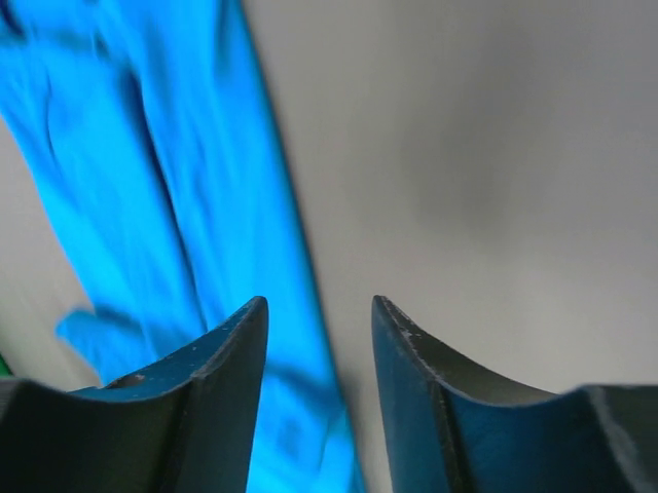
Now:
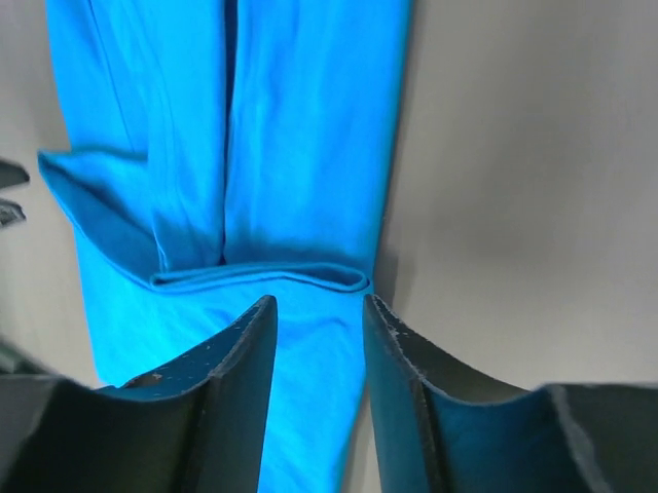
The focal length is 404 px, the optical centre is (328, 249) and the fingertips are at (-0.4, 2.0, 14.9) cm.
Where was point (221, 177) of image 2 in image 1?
[187, 277]
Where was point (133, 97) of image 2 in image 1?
[110, 238]
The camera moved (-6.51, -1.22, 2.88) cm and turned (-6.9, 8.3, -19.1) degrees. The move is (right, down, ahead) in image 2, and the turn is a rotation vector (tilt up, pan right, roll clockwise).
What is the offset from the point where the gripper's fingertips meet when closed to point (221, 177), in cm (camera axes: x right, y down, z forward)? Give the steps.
Match in image 1: (187, 277)
Lens distortion: small
With the camera's turn undone = (187, 277) rotated by (6.9, -8.3, 19.1) degrees = (124, 168)
Shift in x = 124 - 221 = -97 px
Pixels from centre = 124 - 328 = -204 px
Depth = (focal length * move right - pixels from centre * move ahead) / shift = (404 * (-6.51) - (-204) * 2.88) / (-97) = (-2630.04 - (-587.52)) / (-97) = -2042.52 / (-97) = 21.1 cm
Right of the camera = (x - centre x) * depth / focal length = (221 - 328) * 21.1 / 404 = -5.6 cm
Down from the camera = (y - centre y) * depth / focal length = (177 - 249) * 21.1 / 404 = -3.8 cm
From the fingertips = (right, down, depth) - fingertips = (-5.6, -3.8, 21.1) - (-0.4, 2.0, 14.9) = (-5.2, -5.8, 6.2) cm
Would the fingertips close on that exact spot? no
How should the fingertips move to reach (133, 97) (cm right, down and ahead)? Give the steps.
Match in image 1: (110, 238)
Lens distortion: small
With the camera's turn undone = (110, 238) rotated by (6.9, -8.3, 19.1) degrees = (49, 96)
Shift in x = 49 - 133 = -84 px
Pixels from centre = 49 - 328 = -279 px
Depth = (focal length * move right - pixels from centre * move ahead) / shift = (404 * (-6.51) - (-279) * 2.88) / (-84) = (-2630.04 - (-803.52)) / (-84) = -1826.52 / (-84) = 21.7 cm
Right of the camera: about -10.7 cm
Down from the camera: about -8.4 cm
From the fingertips = (right, down, depth) - fingertips = (-10.7, -8.4, 21.7) - (-0.4, 2.0, 14.9) = (-10.3, -10.4, 6.8) cm
Would the fingertips close on that exact spot? no
